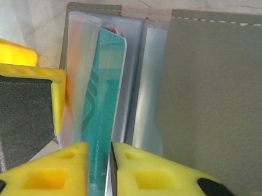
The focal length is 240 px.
Question for the scene: gripper goes 10 millimeters ahead in its facing direction — is the teal card near <108, 88> still beyond it? Return a boolean. Answer: True
what correction lines the end effector up with the teal card near <108, 88>? horizontal and vertical Answer: Right: 4 millimeters / up: 14 millimeters
